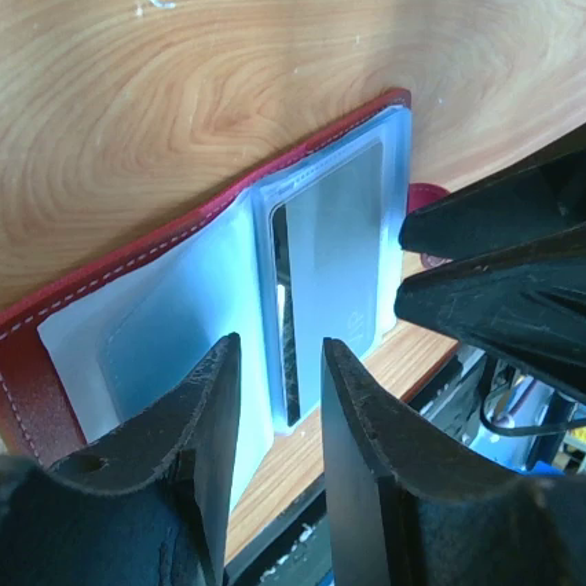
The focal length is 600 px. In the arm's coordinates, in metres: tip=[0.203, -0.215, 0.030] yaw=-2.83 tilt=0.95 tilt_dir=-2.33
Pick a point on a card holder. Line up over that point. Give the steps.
Card holder: at (131, 318)
Where the gripper would land: (218, 319)
Error right in the image ≈ -0.027 m
Error up in the image ≈ 0.013 m
Image right, in the arm's axes = (cos(yaw), sin(yaw)) = (cos(-2.83), sin(-2.83)) = (-0.952, -0.307)
Image up, in the arm's axes = (-sin(yaw), cos(yaw)) = (0.307, -0.952)
Move = error right × image right + error up × image up = -0.027 × (-0.952, -0.307) + 0.013 × (0.307, -0.952) = (0.030, -0.004) m
Goal = tip + move = (0.203, -0.215) + (0.030, -0.004) = (0.233, -0.219) m
Distance to move = √(0.030² + (-0.004)²) = 0.030 m
Lined up before the move (within 0.02 m)? 0.030 ≥ 0.02, so no
